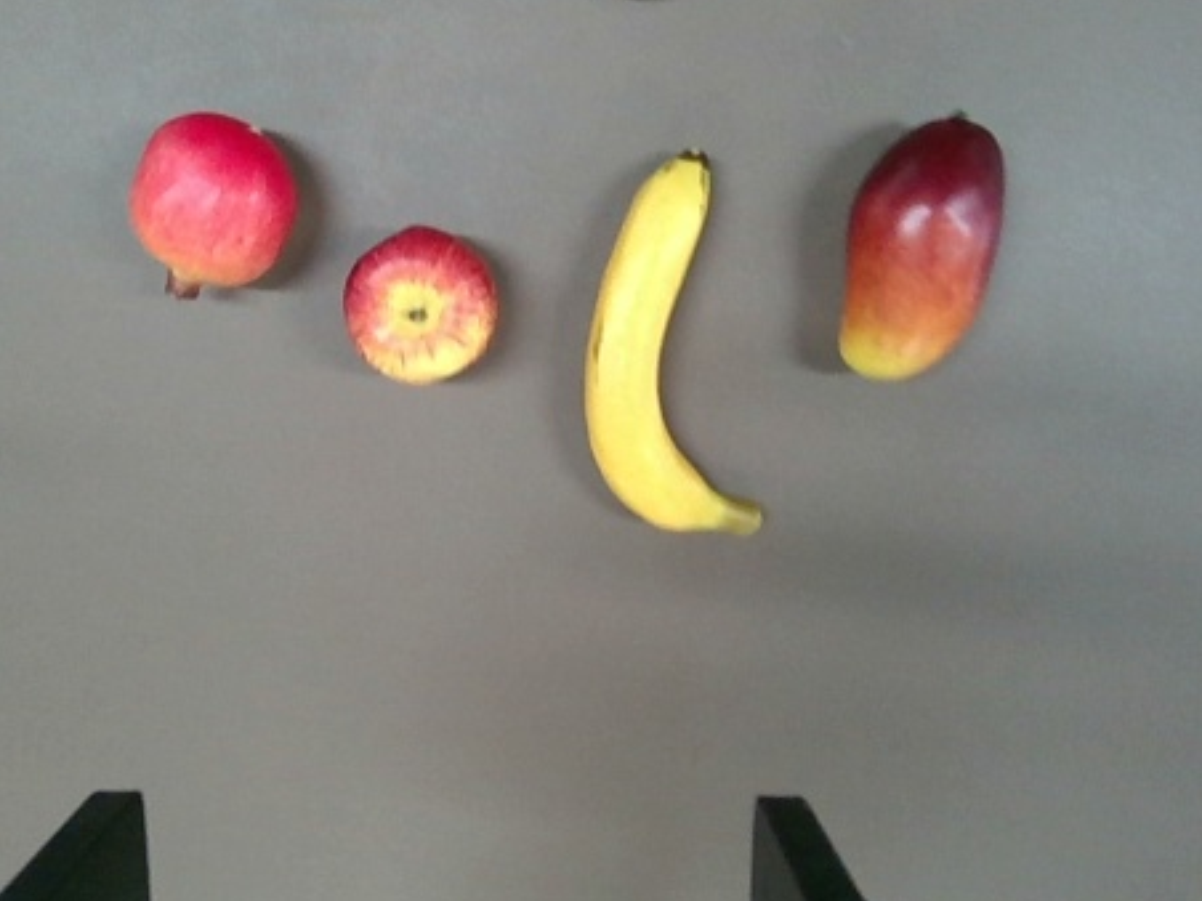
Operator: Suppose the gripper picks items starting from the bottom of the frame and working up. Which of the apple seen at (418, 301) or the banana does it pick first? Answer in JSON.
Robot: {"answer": "the banana"}
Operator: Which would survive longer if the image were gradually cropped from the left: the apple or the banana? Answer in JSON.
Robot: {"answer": "the banana"}
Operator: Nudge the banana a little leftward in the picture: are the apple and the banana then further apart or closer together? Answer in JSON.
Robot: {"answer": "closer together"}
